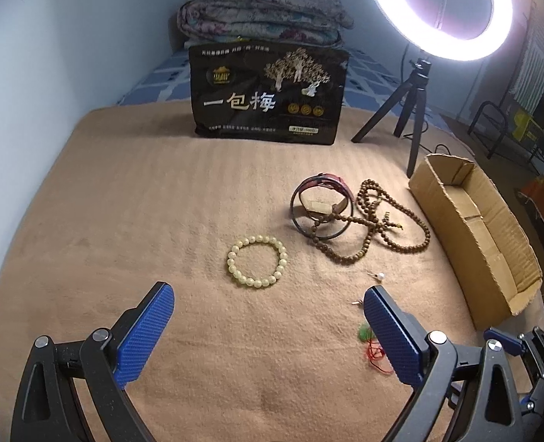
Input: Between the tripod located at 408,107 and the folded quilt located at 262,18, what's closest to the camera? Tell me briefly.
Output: The tripod, I think.
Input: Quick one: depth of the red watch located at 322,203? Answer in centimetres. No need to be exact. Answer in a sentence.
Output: That's 30 centimetres.
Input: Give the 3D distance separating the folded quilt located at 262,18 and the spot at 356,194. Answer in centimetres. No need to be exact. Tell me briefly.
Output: Estimated: 92 centimetres.
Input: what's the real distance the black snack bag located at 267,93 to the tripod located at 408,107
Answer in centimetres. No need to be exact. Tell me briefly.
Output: Roughly 27 centimetres.
